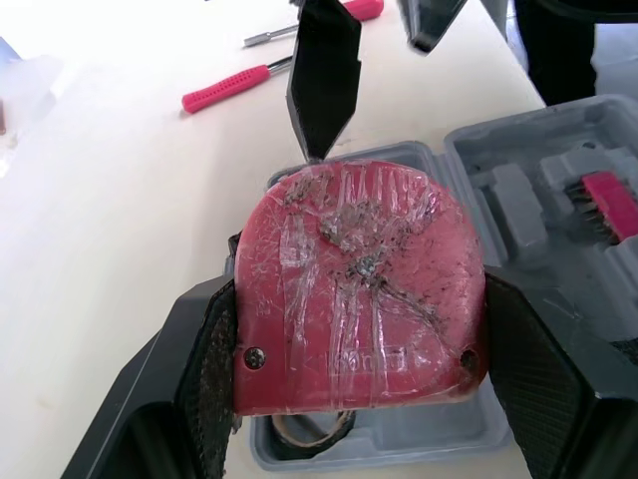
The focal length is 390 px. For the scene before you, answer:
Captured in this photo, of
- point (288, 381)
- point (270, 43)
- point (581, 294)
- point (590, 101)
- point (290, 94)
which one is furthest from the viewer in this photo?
point (270, 43)

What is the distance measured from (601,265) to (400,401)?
173 millimetres

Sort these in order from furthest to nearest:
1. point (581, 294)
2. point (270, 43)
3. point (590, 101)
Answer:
point (270, 43), point (590, 101), point (581, 294)

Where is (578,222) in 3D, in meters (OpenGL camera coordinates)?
(0.140, 0.011, -0.214)

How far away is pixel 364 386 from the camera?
8.1 cm

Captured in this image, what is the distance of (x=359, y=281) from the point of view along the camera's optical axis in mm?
88

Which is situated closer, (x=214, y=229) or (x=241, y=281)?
(x=241, y=281)

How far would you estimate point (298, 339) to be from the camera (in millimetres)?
85

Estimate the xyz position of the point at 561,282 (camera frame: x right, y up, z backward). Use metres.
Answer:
(0.121, -0.021, -0.198)

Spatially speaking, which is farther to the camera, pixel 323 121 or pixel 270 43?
pixel 270 43

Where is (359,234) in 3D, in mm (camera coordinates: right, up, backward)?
(8, 2, -91)

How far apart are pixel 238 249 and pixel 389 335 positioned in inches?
1.58

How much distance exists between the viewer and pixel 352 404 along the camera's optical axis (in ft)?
0.266

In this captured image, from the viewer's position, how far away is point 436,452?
0.160 metres

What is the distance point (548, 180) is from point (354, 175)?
7.16 inches

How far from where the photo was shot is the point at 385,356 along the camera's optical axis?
83 mm

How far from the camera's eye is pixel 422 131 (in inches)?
11.65

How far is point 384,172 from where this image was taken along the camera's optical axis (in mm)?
97

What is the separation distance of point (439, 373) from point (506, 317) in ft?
0.060

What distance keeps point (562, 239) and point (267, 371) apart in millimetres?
192

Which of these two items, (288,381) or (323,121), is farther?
(323,121)

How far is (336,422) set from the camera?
0.181 m

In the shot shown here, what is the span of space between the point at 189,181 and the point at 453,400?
30.7 centimetres
